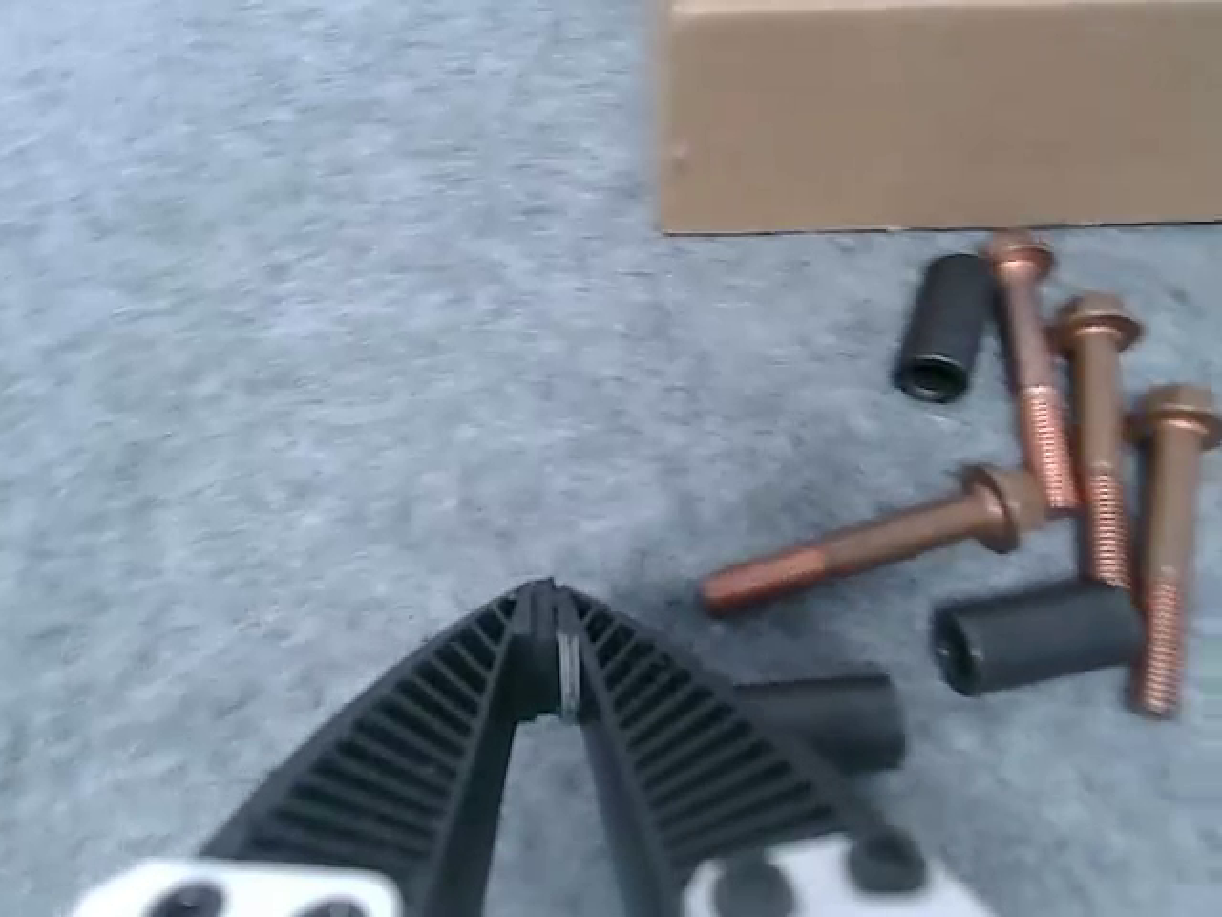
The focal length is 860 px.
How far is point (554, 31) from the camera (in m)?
0.287
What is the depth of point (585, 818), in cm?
16.6
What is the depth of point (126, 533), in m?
0.197
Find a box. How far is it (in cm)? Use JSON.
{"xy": [812, 113], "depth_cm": 20.5}
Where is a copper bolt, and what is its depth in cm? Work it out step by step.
Pixel: (999, 507)
Endpoints: (725, 567), (1040, 497)
Size in pixels = √((1040 - 725)² + (567 - 497)²) = 323 px
Real size ≈ 6.8 cm
Distance = focal length · real size / size in pixels = 860 · 6.8 / 323 = 18.1 cm
